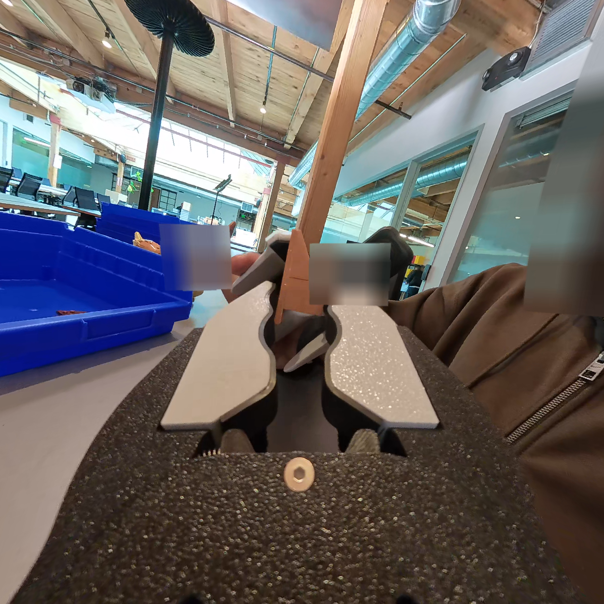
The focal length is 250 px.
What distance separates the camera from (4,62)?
4.577 meters

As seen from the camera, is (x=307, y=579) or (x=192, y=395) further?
(x=192, y=395)

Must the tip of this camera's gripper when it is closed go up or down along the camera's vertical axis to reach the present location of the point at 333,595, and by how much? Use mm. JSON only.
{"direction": "down", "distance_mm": 52}

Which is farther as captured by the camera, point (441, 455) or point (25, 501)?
point (25, 501)

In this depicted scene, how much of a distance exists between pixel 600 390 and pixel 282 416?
0.938 ft

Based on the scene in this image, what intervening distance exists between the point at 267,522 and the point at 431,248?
15.034 ft

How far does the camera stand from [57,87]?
4.940 metres

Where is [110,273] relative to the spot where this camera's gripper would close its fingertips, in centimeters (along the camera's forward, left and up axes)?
(25.9, 30.4, 3.6)

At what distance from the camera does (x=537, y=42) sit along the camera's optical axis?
174.8cm

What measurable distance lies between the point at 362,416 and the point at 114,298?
465 millimetres

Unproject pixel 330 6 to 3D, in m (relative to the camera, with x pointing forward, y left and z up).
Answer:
(1.707, -0.192, 1.989)

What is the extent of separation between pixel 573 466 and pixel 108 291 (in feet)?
1.905

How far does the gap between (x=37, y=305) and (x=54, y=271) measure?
0.445 feet

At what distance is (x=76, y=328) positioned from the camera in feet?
0.765

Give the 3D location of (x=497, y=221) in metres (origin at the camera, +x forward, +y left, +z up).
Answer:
(2.023, -1.563, 0.639)

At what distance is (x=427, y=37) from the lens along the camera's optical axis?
1.726 meters

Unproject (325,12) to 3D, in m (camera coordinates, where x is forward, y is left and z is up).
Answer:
(1.709, -0.160, 1.951)

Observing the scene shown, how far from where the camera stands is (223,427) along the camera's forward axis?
6.3 cm

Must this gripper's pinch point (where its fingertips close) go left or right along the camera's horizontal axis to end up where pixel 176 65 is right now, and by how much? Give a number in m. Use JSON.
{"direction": "left", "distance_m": 2.124}

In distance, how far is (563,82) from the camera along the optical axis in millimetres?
1588

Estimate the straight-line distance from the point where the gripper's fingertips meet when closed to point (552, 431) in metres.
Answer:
0.259

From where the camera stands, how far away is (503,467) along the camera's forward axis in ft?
0.178

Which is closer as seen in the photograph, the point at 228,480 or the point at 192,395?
the point at 228,480

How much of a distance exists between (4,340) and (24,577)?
15.7 cm

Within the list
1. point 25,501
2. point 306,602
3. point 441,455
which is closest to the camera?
point 306,602

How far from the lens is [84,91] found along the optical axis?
446.2 centimetres

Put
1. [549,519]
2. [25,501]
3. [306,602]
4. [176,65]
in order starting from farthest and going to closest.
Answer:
[176,65] > [549,519] > [25,501] > [306,602]
